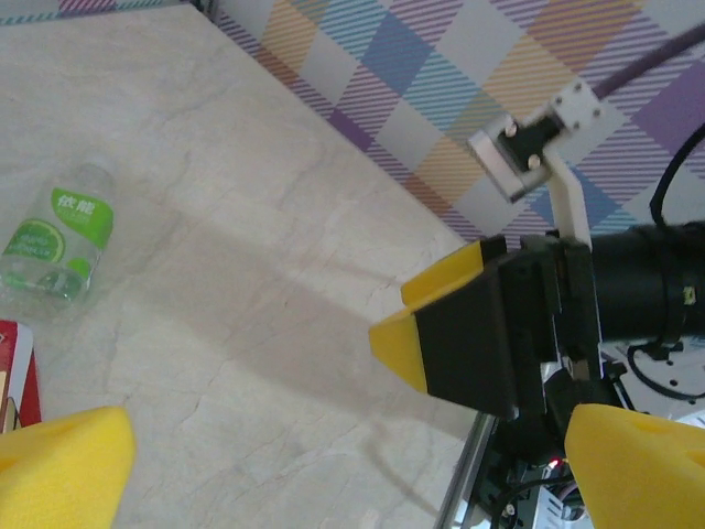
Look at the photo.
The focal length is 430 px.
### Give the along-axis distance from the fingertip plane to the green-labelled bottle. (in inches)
9.3 inches

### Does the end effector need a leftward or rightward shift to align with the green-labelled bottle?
left

